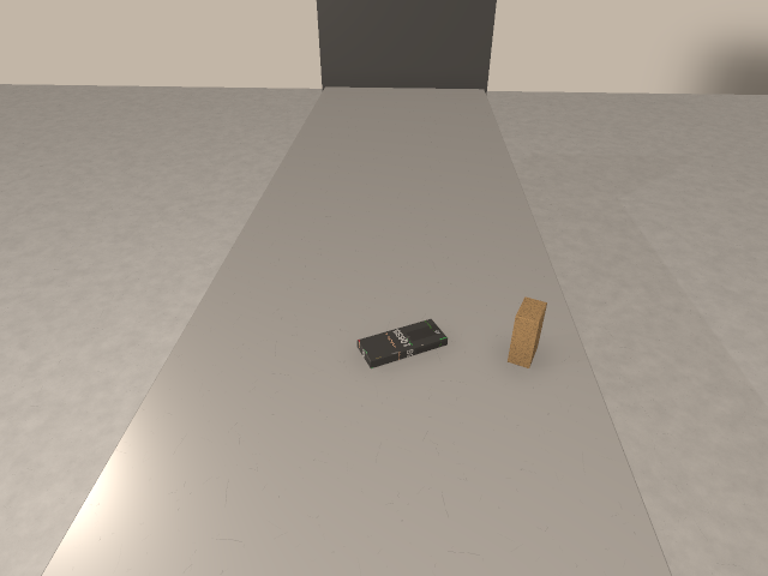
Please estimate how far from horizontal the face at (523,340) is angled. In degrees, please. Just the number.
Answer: 90
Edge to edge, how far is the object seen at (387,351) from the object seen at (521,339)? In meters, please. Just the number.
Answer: 0.081
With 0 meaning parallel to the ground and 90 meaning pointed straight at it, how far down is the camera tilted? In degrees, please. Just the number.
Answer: 35
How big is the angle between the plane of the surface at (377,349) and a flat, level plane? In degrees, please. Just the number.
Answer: 0
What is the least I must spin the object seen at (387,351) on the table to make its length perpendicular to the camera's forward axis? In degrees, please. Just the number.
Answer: 24
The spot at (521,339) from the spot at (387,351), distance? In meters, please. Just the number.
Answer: 0.169
